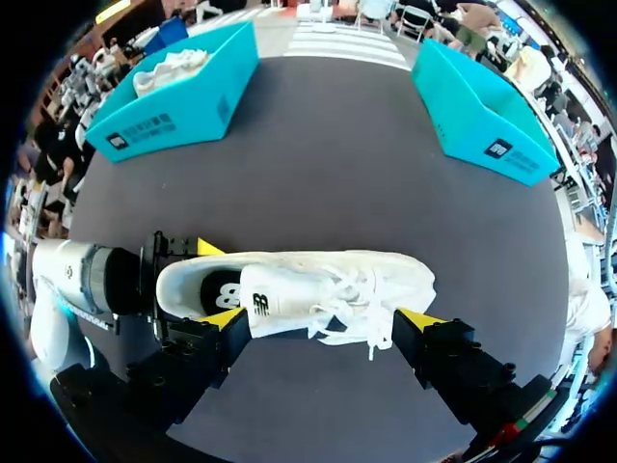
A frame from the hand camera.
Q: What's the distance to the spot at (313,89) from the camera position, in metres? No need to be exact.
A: 0.34 metres
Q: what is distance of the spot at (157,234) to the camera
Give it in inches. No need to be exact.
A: 7 inches
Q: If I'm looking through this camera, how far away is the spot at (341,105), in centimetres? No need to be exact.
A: 33 centimetres
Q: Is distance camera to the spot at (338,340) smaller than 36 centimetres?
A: Yes
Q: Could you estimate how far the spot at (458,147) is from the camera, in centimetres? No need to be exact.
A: 28 centimetres
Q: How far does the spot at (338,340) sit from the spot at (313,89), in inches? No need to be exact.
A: 18 inches
